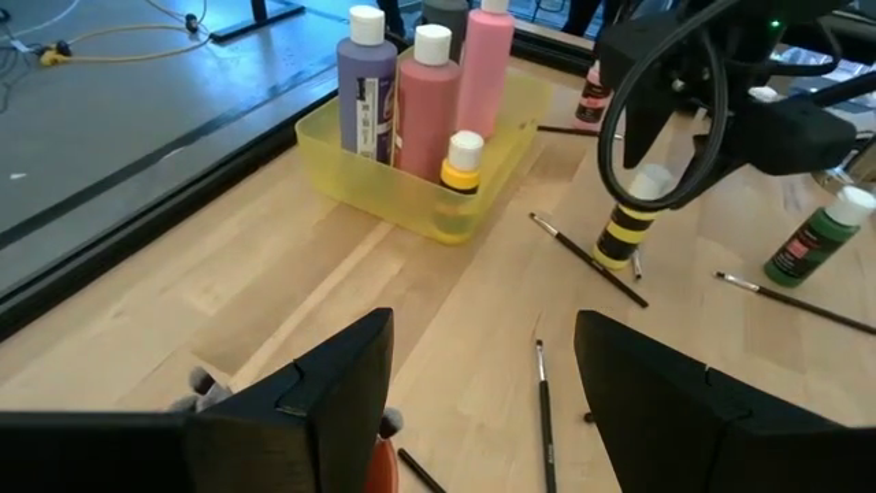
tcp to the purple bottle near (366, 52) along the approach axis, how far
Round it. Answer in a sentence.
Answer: The remaining forward travel before the fingers are even with the purple bottle near (366, 52) is 29 centimeters.
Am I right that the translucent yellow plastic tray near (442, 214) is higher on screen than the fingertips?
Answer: Yes.
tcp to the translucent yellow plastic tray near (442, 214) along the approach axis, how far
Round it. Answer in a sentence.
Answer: The remaining forward travel before the fingers are even with the translucent yellow plastic tray near (442, 214) is 27 centimeters.
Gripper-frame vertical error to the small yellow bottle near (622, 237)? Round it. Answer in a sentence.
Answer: The up/down move of the end effector in its own frame that lines it up with the small yellow bottle near (622, 237) is 6 centimeters down.
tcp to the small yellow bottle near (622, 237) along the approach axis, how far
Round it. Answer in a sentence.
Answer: The remaining forward travel before the fingers are even with the small yellow bottle near (622, 237) is 27 centimeters.
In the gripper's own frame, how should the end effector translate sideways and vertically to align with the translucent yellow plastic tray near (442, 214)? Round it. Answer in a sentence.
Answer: To center the translucent yellow plastic tray near (442, 214) on the tool axis, the gripper moves 1 centimeter left and 4 centimeters down.
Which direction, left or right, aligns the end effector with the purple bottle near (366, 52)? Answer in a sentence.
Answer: Horizontally, the purple bottle near (366, 52) is offset from the gripper to the left.
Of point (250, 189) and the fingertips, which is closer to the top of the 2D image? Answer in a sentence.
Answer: Point (250, 189) is closer to the top edge than the fingertips.
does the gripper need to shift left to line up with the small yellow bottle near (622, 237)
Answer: no
